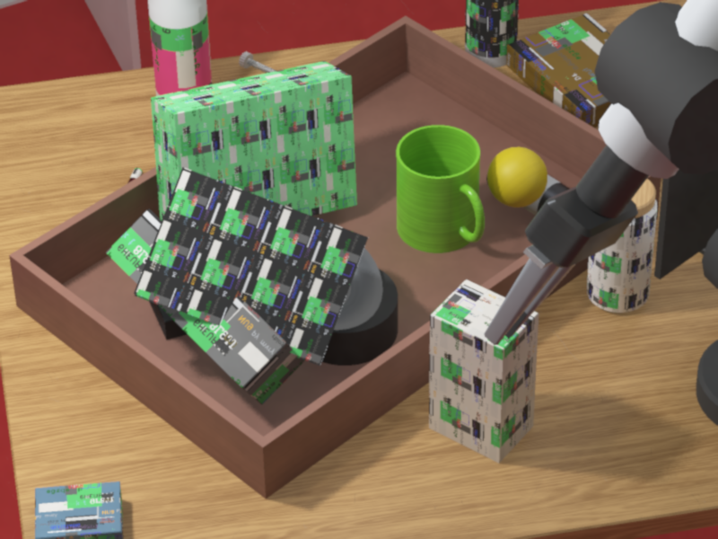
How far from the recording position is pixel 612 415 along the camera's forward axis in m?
2.57

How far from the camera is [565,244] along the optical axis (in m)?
2.19

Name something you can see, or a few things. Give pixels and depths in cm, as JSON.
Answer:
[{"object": "ball", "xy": [517, 177], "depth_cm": 271.6}, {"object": "bolt", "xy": [249, 62], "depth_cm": 300.4}]

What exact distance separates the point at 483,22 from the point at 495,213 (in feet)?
0.92

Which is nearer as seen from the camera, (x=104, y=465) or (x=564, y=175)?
(x=104, y=465)

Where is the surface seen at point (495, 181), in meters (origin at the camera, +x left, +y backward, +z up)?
(-0.150, -2.728, 0.096)

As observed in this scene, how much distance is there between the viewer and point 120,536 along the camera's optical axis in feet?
7.98

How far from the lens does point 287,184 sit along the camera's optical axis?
2.74 m

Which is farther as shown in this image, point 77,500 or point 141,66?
point 141,66

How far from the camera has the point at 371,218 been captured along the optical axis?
280.3 centimetres

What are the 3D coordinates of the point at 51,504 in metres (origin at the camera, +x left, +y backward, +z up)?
(0.303, -2.456, -0.232)

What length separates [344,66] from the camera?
2.91 meters

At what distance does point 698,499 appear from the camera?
2485 millimetres

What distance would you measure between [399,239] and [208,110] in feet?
0.90

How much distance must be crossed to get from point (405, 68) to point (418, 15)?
5.122 ft

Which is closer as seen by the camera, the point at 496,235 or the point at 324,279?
the point at 324,279

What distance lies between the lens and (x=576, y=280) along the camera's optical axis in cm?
272.6

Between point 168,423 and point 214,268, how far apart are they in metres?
0.17
